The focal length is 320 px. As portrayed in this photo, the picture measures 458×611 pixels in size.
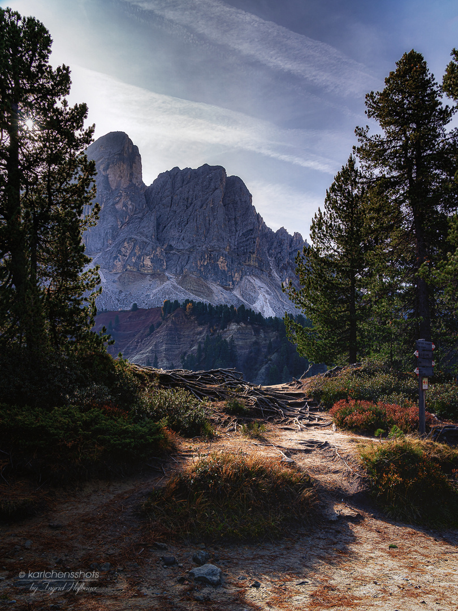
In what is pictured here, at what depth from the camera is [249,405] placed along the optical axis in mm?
11578

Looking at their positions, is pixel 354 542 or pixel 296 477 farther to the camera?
pixel 296 477

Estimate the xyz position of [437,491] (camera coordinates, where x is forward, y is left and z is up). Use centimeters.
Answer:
(618, -403, -359)

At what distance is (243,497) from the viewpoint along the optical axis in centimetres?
513

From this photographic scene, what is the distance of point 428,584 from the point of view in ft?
12.4

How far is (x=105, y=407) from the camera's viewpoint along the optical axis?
7.16 m

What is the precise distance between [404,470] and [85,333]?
29.7ft

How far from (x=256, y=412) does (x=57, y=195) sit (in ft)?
32.0

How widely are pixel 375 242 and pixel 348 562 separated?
52.7 ft

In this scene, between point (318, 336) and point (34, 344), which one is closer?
point (34, 344)

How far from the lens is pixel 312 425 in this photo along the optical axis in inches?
422

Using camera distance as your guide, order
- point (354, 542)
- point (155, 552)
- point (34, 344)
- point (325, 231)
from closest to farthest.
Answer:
point (155, 552) → point (354, 542) → point (34, 344) → point (325, 231)

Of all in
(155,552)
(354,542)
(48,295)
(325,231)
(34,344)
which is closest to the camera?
(155,552)

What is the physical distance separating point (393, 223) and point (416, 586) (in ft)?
47.8

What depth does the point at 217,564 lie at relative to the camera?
3879mm

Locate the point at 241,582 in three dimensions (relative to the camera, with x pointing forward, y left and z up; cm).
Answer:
(353, -13, -305)

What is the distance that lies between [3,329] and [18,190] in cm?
386

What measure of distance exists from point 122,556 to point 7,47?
38.9ft

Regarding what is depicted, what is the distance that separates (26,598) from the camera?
278 centimetres

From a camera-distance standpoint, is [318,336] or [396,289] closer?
[396,289]

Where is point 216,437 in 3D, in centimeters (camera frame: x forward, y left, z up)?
(852, 32, -349)

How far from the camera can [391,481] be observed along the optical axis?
6.19 m

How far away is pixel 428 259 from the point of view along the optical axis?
13711mm
